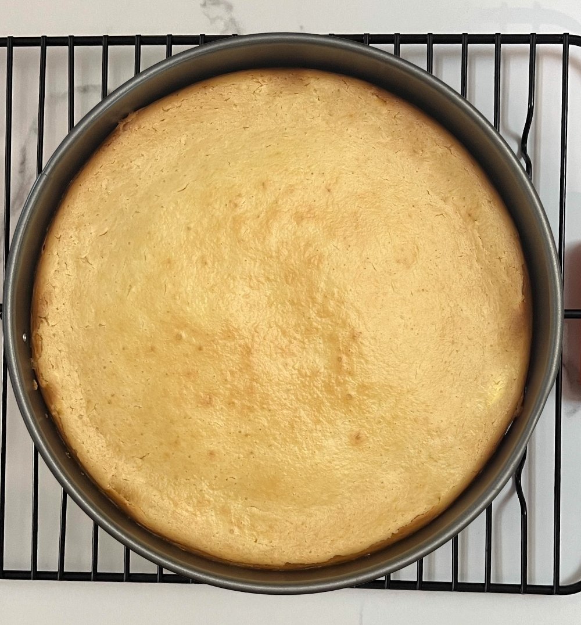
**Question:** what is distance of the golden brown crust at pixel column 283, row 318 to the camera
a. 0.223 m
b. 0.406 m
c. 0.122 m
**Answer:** b.

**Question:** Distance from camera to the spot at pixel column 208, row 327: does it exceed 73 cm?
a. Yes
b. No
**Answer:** b.

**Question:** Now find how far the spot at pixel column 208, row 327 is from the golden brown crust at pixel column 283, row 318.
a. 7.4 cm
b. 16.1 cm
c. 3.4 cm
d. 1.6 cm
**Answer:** c.

